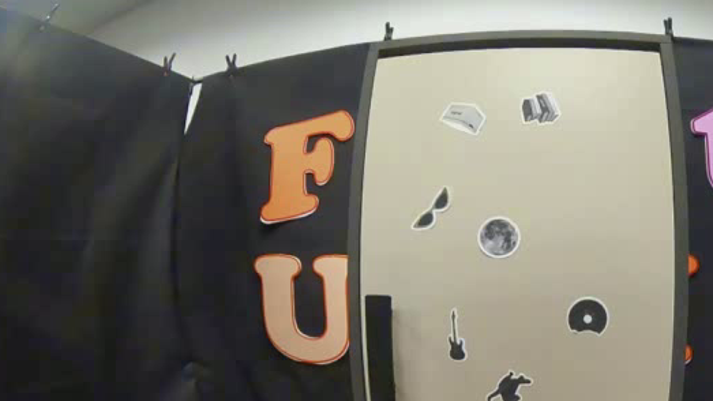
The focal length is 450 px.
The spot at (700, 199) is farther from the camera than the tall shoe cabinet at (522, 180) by 32.5 centimeters.
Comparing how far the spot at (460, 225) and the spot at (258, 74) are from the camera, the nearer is the spot at (460, 225).
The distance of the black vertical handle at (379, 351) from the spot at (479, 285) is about 13.5 centimeters.
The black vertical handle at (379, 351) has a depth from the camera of 45.2 centimeters.
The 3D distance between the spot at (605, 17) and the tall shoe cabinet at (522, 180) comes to 100.3 centimeters.
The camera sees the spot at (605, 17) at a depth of 105.2 centimeters.
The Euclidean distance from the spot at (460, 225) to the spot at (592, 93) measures 21.6 centimeters.
